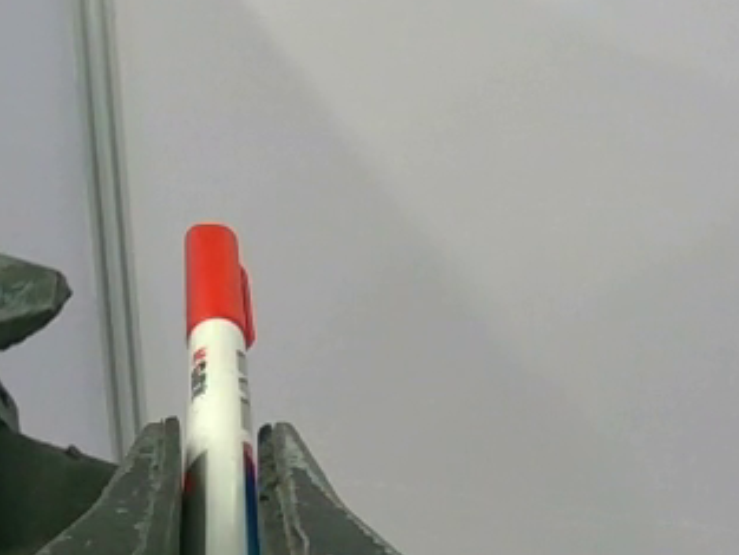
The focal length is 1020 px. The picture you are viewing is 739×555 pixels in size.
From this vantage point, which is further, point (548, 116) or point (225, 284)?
point (548, 116)

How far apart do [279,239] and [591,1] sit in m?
0.339

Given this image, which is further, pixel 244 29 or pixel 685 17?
pixel 244 29

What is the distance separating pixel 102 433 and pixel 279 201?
0.314 meters

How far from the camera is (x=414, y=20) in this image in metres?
0.861

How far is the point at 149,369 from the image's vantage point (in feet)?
3.433

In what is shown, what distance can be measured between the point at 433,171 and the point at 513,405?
0.202 metres

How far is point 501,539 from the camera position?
2.801 ft

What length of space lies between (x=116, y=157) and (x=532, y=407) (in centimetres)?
49.3

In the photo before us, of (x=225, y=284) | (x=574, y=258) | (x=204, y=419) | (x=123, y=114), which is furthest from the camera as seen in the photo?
(x=123, y=114)

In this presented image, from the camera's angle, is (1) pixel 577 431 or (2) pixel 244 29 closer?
(1) pixel 577 431

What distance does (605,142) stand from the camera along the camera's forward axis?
0.788 metres

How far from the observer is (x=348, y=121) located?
90.3cm

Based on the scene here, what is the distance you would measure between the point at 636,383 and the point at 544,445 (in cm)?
8.9

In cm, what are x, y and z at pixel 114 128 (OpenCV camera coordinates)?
(-26.4, -15.3, 103.6)

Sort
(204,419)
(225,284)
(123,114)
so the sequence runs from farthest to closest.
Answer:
1. (123,114)
2. (225,284)
3. (204,419)

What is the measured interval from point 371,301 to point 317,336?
0.067 m

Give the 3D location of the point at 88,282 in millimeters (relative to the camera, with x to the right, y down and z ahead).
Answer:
(-291, 5, 1028)

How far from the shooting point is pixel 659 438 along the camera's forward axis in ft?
2.567

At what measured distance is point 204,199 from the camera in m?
0.994

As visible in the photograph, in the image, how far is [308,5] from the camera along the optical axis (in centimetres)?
91.5

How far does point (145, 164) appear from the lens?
1.030 metres

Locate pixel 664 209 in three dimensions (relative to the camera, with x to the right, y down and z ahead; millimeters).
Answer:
(208, -48, 770)
